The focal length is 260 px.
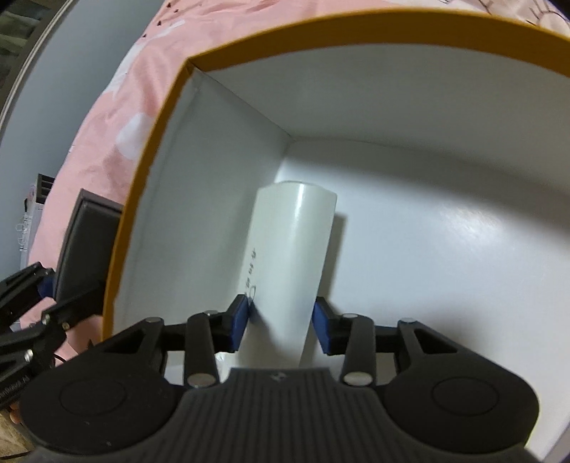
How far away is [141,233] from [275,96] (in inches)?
4.39

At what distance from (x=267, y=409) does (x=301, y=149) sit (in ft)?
0.623

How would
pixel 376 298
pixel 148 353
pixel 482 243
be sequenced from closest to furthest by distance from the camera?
pixel 148 353, pixel 482 243, pixel 376 298

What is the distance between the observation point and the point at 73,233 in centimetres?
11.6

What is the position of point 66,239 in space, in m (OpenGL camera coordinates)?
(-0.123, 0.000, -0.117)

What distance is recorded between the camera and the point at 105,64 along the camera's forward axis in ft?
2.940

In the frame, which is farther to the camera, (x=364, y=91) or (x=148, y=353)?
(x=364, y=91)

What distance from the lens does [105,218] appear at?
4.96 inches

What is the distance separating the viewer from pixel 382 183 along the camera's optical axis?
16.4cm

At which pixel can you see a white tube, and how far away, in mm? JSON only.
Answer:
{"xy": [292, 249], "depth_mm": 126}

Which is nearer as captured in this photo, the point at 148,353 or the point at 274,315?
the point at 148,353

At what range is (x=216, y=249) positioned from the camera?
18.9 centimetres

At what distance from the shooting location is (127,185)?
24.1 centimetres

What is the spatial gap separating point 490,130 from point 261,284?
0.135 m

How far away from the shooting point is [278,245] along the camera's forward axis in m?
0.129

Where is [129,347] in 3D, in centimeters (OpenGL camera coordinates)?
(-4.8, -3.5, -7.1)

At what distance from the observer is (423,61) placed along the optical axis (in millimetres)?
67

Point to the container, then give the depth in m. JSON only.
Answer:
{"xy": [149, 170], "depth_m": 0.130}

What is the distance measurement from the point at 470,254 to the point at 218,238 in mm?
167
